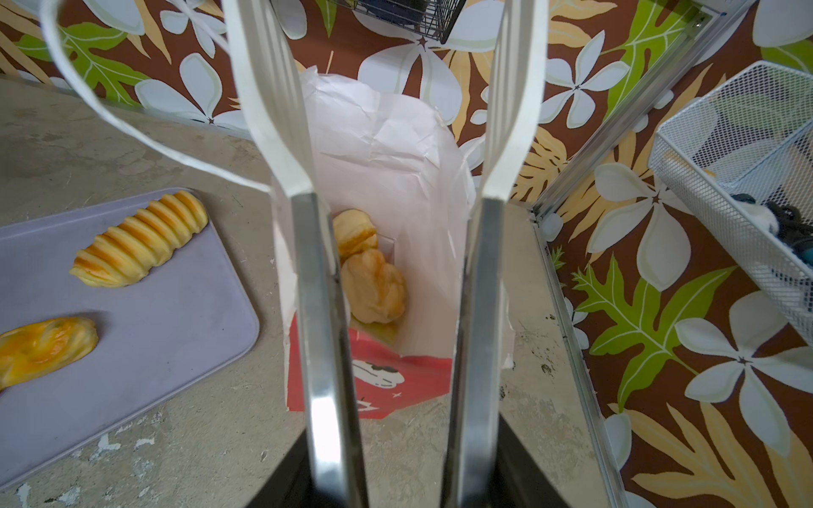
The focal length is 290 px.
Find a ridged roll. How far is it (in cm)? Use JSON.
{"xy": [136, 246], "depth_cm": 33.4}
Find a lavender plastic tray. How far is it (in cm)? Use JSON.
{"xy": [179, 323], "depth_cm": 33.8}
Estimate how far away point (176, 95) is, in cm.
50.6
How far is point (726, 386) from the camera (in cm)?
33.5
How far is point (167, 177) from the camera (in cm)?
43.9
